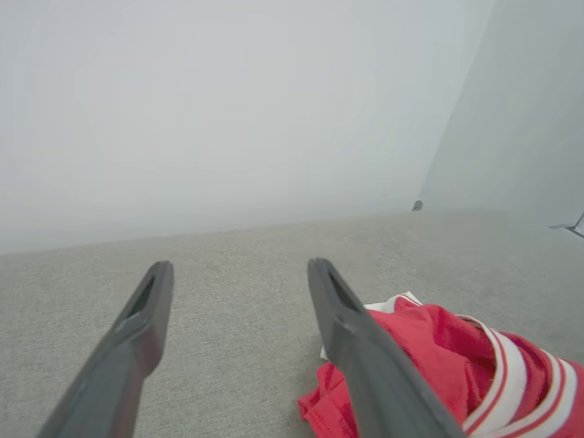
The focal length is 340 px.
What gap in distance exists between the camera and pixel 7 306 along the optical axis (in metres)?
0.289

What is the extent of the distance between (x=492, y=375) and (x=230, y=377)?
0.192 metres

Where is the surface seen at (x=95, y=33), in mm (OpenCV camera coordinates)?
(-255, -245, 418)

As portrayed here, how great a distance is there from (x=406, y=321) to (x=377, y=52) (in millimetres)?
534

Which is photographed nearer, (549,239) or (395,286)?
(395,286)

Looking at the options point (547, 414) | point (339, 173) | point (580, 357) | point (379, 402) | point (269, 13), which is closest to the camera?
point (379, 402)

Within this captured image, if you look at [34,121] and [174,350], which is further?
[34,121]

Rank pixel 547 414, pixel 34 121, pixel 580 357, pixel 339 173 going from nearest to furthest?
pixel 547 414 → pixel 580 357 → pixel 34 121 → pixel 339 173

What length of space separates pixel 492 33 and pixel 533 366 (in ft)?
2.659

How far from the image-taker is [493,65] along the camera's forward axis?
86.2cm

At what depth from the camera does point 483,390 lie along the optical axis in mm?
234

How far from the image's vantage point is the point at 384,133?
72.7cm

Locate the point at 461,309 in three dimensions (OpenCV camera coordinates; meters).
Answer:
(0.186, 0.101, 0.390)

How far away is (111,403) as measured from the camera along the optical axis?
0.057m

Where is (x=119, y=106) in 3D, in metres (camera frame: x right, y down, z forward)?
(-0.252, -0.166, 0.471)

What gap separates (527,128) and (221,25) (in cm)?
94.4

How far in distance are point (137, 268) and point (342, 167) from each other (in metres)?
0.478

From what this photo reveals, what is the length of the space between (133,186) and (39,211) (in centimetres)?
15.1

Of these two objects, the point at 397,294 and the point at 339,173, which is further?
the point at 339,173

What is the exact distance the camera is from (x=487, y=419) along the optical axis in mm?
225

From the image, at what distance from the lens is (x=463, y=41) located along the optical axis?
70.4 centimetres

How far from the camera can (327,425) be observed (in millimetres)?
210

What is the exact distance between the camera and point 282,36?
539 mm
